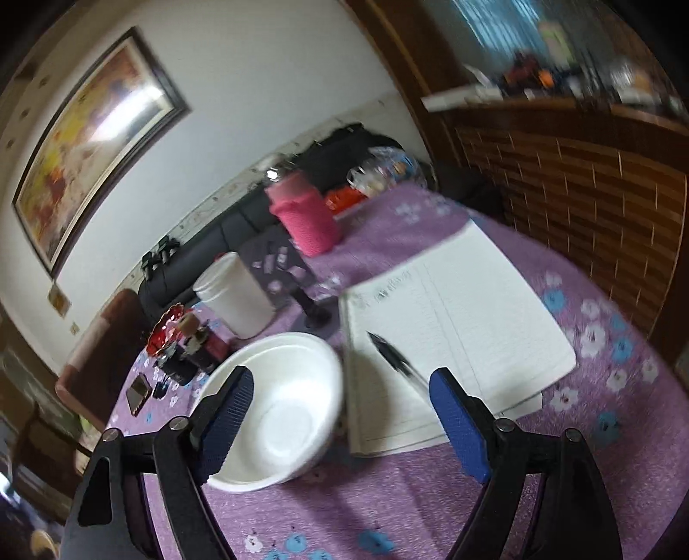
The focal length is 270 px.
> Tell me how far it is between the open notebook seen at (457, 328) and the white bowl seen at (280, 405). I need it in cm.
Roughly 18.1 centimeters in a straight line.
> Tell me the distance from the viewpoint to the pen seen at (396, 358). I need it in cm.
The camera is 21.9 centimeters from the pen seen at (396, 358).
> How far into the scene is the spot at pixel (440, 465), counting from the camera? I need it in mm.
I'd estimate 143 millimeters.
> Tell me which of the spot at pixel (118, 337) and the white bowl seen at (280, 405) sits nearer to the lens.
The white bowl seen at (280, 405) is closest.
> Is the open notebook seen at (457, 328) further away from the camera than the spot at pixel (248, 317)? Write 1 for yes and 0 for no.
0
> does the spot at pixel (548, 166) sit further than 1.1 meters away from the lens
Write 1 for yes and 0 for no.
0
